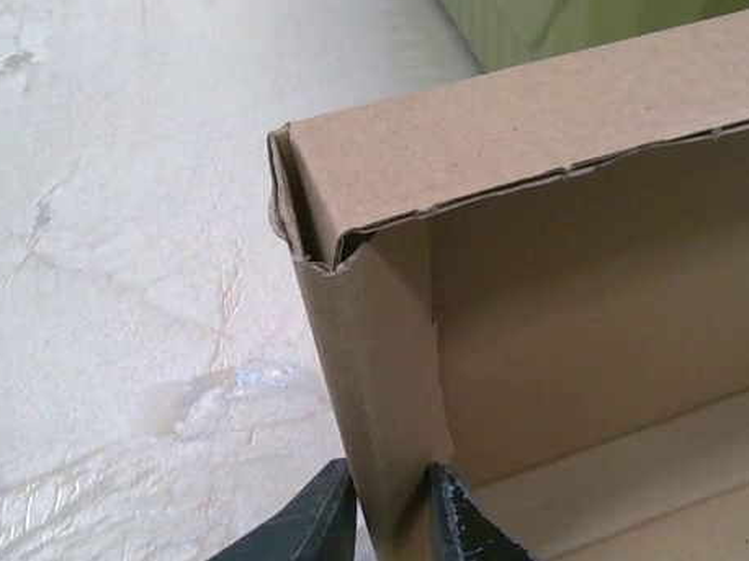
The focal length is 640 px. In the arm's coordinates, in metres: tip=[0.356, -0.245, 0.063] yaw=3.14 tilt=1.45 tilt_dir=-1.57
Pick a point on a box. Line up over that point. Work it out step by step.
Box: pixel (623, 280)
Where the gripper would land: (393, 476)
Error right in the picture ≈ 0.053 m
Error up in the picture ≈ 0.032 m
Picture right, in the arm's axes = (cos(yaw), sin(yaw)) = (cos(3.14), sin(3.14)) = (-1.000, 0.002)
Picture up, in the arm's axes = (-sin(yaw), cos(yaw)) = (-0.002, -1.000)
Move = error right * picture right + error up * picture up = 0.053 * (-1.000, 0.002) + 0.032 * (-0.002, -1.000) = (-0.053, -0.032) m
Target = tip + move = (0.356, -0.245) + (-0.053, -0.032) = (0.303, -0.277) m
Length of the move = sqrt((-0.053)^2 + (-0.032)^2) = 0.062 m
Already lined up (within 0.02 m)? 0.062 >= 0.02, so no
